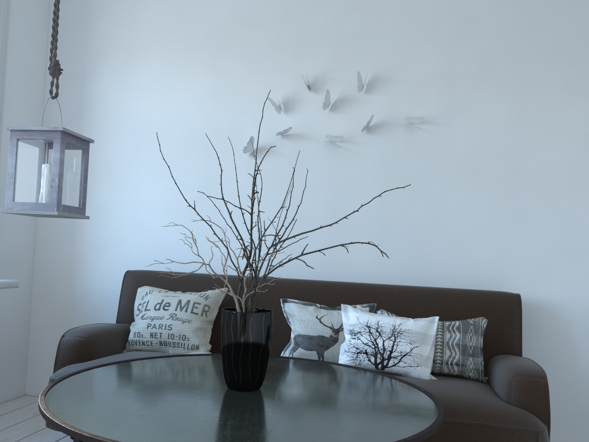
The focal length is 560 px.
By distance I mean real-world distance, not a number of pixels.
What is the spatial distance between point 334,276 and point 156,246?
1.10m

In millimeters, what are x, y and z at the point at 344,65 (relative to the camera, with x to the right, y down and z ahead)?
(285, -890, 3233)

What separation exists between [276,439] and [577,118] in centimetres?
244

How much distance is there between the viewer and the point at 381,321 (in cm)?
257

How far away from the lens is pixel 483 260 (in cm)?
301

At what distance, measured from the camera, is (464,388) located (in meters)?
2.30

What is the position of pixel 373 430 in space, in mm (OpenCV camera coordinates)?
(216, 573, 1518)

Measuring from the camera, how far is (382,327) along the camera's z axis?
8.35 ft

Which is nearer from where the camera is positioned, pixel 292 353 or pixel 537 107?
pixel 292 353

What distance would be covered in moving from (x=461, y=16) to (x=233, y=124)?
1414 mm

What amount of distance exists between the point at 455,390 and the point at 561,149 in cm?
149

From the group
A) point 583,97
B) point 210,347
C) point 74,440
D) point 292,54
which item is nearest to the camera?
point 74,440

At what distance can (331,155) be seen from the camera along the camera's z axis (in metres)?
3.21

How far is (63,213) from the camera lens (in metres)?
2.03

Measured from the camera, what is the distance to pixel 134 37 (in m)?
3.51

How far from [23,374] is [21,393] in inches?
4.7

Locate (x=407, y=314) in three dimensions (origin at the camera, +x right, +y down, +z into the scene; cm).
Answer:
(57, 47, 281)

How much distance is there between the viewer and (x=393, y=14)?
320 cm

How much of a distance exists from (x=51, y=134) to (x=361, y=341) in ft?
5.09

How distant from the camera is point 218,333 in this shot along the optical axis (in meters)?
2.96

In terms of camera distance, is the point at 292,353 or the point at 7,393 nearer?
the point at 292,353

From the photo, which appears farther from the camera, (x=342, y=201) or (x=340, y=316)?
(x=342, y=201)

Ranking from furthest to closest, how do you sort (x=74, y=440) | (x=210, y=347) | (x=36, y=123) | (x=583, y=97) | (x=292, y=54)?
1. (x=36, y=123)
2. (x=292, y=54)
3. (x=583, y=97)
4. (x=210, y=347)
5. (x=74, y=440)
